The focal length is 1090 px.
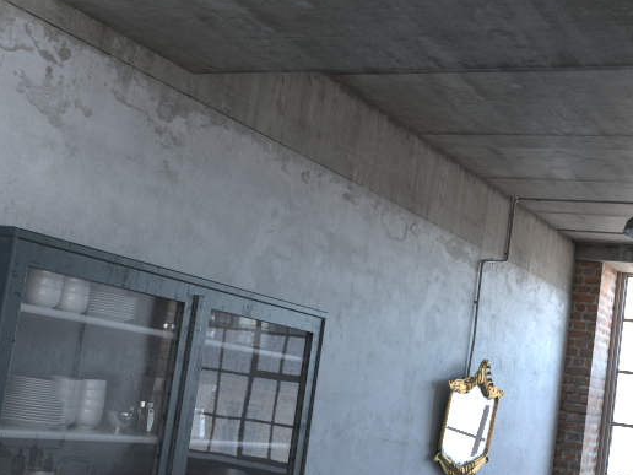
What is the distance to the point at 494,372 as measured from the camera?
32.9ft

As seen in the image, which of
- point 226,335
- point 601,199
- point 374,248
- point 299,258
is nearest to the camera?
point 226,335

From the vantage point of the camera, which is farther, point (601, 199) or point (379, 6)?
point (601, 199)

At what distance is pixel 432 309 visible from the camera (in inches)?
342

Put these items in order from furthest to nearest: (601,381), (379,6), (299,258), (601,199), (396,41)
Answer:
(601,381), (601,199), (299,258), (396,41), (379,6)

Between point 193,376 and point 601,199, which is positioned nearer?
point 193,376

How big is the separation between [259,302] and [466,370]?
4374 millimetres

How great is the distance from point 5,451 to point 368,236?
158 inches

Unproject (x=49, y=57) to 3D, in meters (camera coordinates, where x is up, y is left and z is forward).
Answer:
(0.80, 1.18, 4.92)

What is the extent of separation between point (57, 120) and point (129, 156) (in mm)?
521

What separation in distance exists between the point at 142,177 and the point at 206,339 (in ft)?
3.13

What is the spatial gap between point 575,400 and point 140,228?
7487 millimetres

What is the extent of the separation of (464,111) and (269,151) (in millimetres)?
1665

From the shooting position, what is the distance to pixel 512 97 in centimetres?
700

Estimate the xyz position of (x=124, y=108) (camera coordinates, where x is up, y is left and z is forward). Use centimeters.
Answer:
(63, 93, 537)

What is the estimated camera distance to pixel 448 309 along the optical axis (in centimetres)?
898

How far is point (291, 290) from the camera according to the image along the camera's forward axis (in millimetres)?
6802

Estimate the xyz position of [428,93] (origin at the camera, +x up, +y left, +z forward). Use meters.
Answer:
(0.95, -0.74, 7.20)

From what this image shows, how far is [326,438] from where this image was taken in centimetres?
730

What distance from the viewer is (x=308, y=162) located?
690 centimetres

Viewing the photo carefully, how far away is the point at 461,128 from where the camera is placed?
312 inches

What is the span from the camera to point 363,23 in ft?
15.3

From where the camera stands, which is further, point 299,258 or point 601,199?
point 601,199
